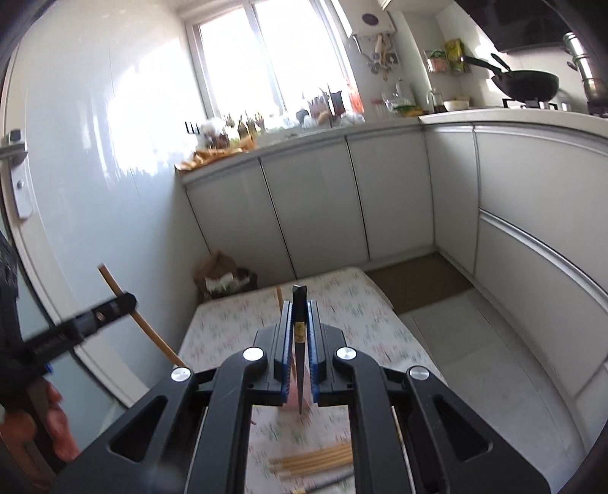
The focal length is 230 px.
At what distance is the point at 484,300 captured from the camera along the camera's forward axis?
0.789 m

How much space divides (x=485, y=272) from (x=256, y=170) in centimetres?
108.7

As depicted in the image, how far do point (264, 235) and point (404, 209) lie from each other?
714 mm

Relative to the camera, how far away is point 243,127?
1.417 metres

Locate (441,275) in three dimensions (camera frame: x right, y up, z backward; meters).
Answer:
(0.723, -0.124, -1.035)

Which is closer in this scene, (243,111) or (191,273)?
(191,273)

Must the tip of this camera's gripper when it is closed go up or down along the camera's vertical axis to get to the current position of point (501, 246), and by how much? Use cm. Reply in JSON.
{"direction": "up", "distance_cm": 5.4}

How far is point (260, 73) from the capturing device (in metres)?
1.326

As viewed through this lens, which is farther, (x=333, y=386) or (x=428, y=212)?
(x=428, y=212)

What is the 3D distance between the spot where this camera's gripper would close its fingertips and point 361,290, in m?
0.559

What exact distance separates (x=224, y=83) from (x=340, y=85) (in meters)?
0.851

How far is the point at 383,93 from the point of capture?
1.244 metres

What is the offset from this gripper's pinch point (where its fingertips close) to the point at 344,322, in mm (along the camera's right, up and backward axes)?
(111, -143, -436)

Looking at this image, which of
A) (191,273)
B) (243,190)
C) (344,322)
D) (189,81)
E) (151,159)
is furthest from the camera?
(189,81)

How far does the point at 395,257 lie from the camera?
3.954ft

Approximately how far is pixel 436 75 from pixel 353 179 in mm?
937

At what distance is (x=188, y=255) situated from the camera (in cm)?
95.7

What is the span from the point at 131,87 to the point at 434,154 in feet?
4.593

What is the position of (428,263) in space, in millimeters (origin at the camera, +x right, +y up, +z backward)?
(709, -67, -1157)

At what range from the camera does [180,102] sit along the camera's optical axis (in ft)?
3.467

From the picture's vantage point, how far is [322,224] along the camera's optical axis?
1.118m

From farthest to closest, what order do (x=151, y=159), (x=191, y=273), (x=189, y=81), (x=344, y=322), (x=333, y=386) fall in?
1. (x=189, y=81)
2. (x=191, y=273)
3. (x=151, y=159)
4. (x=344, y=322)
5. (x=333, y=386)

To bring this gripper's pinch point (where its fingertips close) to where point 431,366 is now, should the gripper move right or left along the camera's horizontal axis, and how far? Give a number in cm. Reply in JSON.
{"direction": "right", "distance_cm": 26.1}

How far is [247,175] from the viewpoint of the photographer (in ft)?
3.316

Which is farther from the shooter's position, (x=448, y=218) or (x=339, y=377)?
(x=448, y=218)

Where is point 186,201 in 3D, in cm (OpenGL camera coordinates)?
(-55.0, 24.4, -102.5)

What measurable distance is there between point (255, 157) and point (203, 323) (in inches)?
28.43
